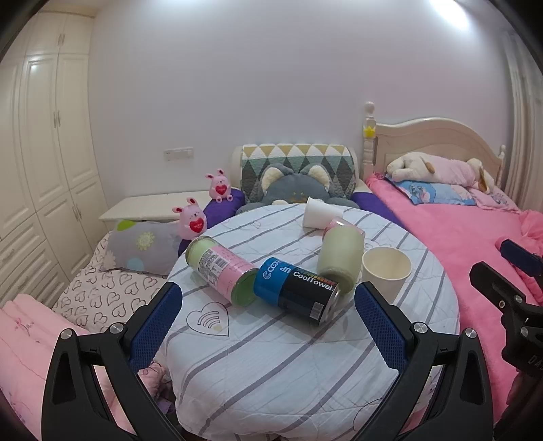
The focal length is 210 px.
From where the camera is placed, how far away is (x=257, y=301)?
0.983 feet

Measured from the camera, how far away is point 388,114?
1053 millimetres

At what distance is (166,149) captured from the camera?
1.309 meters

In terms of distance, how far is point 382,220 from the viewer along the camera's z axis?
49.6 cm

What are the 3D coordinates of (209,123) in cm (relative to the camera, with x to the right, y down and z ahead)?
(-36.7, -63.7, 120.6)

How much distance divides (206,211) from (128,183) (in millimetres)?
1086

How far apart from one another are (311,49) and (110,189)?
1940 mm

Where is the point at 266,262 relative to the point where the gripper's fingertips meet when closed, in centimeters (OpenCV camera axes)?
(0.1, 2.0, 15.9)

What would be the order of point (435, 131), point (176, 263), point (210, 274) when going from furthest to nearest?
point (435, 131) > point (176, 263) > point (210, 274)

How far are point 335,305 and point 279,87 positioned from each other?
3.979ft

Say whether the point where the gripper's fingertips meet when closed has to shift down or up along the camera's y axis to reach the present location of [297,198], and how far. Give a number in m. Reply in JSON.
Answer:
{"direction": "up", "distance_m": 0.153}

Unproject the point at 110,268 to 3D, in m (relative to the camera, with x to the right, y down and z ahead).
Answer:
(-0.911, 0.268, 0.951)

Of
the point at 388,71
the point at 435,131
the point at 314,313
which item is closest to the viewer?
the point at 314,313

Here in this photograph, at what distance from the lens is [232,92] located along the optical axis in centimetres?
109.5

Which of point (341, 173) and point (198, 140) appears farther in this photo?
point (198, 140)

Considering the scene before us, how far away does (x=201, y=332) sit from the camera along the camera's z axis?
248 millimetres

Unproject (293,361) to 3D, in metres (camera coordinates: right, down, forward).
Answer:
(0.032, 0.166, 0.209)

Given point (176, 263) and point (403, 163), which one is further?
point (403, 163)

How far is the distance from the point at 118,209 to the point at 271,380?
1609 mm

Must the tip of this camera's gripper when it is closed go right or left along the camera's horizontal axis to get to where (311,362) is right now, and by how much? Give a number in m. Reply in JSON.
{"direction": "right", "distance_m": 0.053}

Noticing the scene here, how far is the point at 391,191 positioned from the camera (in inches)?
40.78

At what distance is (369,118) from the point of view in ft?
3.449

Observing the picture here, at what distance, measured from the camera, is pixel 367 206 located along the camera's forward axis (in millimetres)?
891

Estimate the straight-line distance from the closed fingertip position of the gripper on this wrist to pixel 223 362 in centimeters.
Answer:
16.5

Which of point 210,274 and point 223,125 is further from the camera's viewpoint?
point 223,125

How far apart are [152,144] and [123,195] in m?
0.587

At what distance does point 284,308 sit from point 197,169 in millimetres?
1314
